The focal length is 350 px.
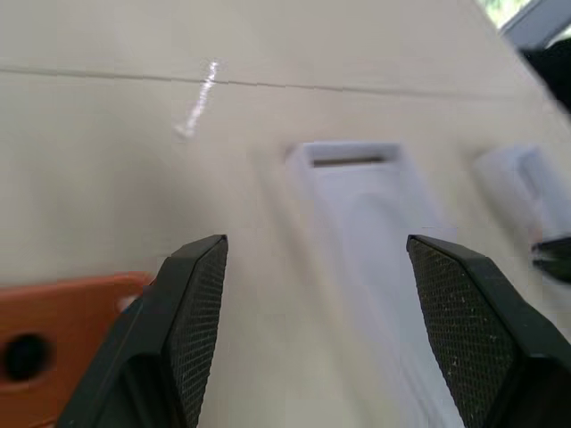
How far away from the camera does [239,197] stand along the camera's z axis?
181 mm

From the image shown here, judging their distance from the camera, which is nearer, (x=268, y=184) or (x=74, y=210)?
(x=74, y=210)

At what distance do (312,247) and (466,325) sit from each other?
12.1 centimetres

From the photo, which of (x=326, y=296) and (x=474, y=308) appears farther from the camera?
(x=326, y=296)

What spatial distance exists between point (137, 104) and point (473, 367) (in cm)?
17.5

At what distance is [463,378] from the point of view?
72mm

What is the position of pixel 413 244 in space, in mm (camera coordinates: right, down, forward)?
(38, 9, 103)

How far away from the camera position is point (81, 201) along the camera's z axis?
0.455 ft

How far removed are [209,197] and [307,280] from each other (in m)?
0.064

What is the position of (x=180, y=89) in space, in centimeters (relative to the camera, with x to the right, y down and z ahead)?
(-5.8, -7.0, 19.3)

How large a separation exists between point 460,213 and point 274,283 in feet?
0.586

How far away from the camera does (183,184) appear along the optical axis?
0.548 ft

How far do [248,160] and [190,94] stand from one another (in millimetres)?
49

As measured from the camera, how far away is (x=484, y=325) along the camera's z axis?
0.211 feet

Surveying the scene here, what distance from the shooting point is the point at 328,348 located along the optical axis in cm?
16.7

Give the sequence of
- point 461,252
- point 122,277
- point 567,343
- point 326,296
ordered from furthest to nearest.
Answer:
point 326,296 → point 122,277 → point 461,252 → point 567,343

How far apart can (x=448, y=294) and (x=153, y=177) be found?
131 mm

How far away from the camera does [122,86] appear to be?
173 mm

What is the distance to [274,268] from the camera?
0.564 ft

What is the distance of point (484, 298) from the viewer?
6.6 centimetres

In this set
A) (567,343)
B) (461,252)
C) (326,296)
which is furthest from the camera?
(326,296)

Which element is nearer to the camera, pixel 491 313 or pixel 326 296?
pixel 491 313

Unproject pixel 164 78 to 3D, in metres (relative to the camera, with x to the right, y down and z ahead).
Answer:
(-0.066, -0.074, 0.189)
